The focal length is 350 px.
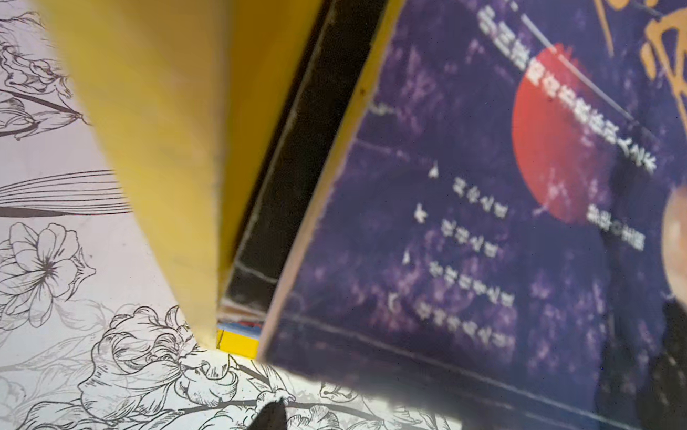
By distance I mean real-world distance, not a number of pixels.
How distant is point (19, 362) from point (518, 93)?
11.64 inches

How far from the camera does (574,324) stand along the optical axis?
0.075 meters

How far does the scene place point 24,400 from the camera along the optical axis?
221mm

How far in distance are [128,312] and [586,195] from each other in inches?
10.76

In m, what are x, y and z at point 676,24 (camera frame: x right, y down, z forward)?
(0.098, -0.052, 0.097)

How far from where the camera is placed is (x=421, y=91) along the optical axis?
66 millimetres

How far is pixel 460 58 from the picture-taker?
2.77 inches

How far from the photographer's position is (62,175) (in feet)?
0.887

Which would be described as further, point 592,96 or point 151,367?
point 151,367

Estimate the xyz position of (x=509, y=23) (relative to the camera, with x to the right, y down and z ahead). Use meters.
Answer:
(0.036, -0.039, 0.075)

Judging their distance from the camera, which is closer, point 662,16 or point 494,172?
point 494,172

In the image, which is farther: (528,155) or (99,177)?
(99,177)

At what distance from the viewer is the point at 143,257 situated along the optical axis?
0.267m

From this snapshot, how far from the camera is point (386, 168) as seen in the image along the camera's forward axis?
0.203 ft

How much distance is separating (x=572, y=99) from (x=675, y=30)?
51 millimetres

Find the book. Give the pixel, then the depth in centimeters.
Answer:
(570, 186), 7.9 centimeters

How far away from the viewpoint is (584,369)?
7.4 centimetres

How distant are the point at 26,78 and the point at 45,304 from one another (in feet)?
0.532
